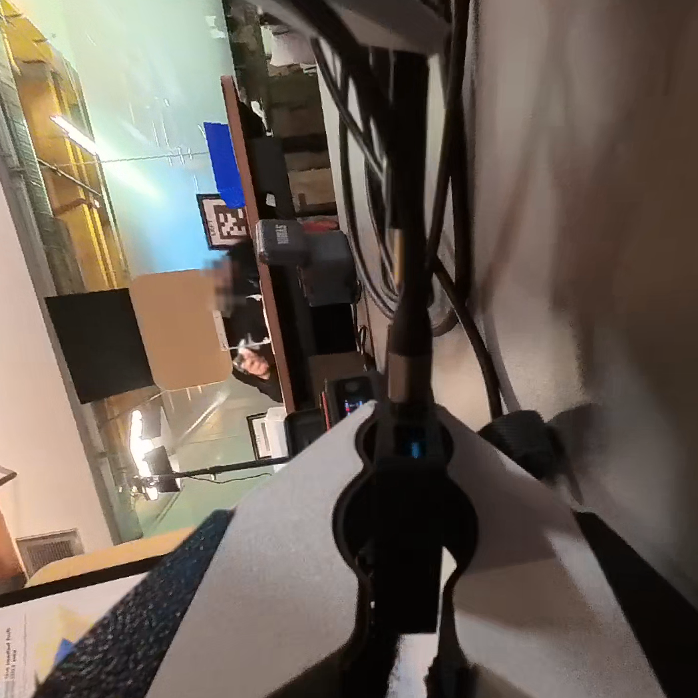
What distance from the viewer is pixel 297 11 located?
10.9cm

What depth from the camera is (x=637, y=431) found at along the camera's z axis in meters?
0.09

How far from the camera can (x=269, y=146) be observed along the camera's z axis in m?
1.75

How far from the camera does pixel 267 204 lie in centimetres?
176.1

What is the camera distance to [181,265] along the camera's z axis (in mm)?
3963

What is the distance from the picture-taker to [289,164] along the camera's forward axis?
4009 millimetres

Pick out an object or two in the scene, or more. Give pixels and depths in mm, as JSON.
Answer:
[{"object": "black USB hub", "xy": [405, 557], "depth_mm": 84}]

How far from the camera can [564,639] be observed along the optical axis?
63 mm
